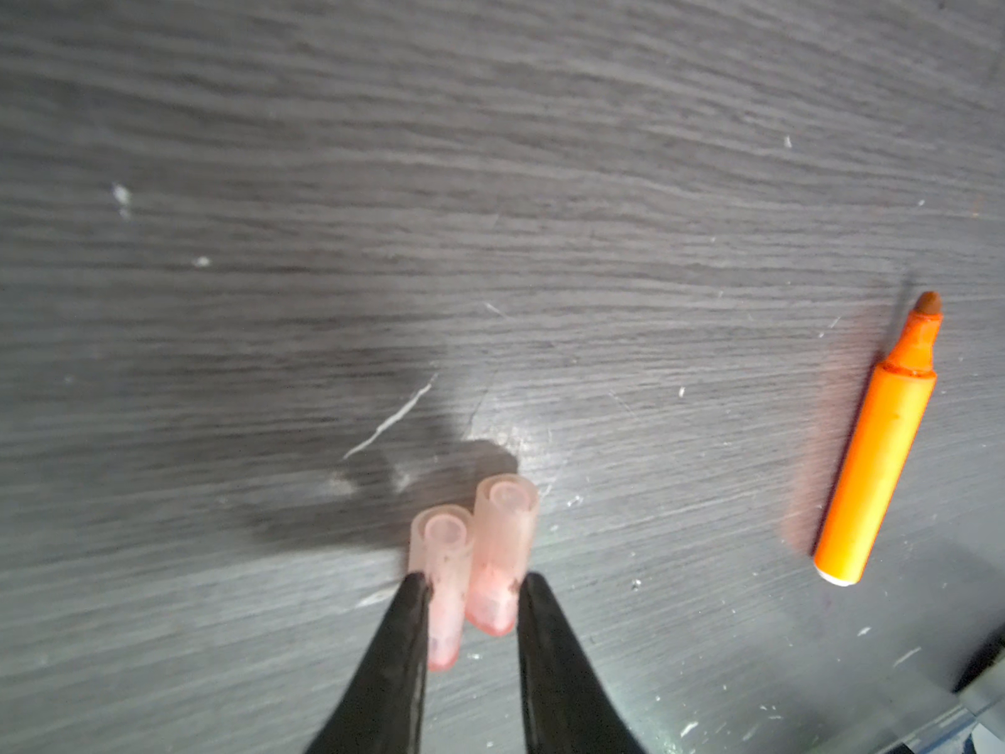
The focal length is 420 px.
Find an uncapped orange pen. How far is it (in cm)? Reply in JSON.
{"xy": [877, 450], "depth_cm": 15.5}
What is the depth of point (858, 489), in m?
0.162
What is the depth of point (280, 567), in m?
0.095
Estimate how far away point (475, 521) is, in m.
0.102
